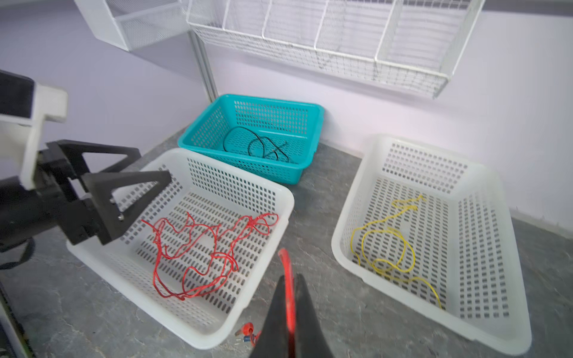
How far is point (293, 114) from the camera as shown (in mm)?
640

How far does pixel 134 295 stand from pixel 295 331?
0.339 metres

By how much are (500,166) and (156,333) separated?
30.57 inches

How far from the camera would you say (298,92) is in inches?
25.33

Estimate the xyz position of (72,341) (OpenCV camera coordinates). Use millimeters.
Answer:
(-373, 273, 344)

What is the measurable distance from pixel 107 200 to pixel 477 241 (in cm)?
57.1

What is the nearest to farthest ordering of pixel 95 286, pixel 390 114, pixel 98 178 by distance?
pixel 98 178 < pixel 95 286 < pixel 390 114

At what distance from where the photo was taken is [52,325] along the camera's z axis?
1.182ft

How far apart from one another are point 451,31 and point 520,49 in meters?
0.111

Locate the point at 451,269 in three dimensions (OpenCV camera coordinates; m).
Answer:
(0.316, 0.178, 0.390)

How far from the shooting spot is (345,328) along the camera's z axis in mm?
345

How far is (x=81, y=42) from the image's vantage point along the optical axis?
49.1 cm

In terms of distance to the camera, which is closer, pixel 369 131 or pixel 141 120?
pixel 369 131

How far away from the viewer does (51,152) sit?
0.706 ft

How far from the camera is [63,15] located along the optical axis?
45.3cm

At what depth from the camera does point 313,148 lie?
1.585 feet

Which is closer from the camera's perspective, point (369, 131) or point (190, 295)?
point (190, 295)

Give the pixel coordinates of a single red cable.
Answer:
(286, 266)
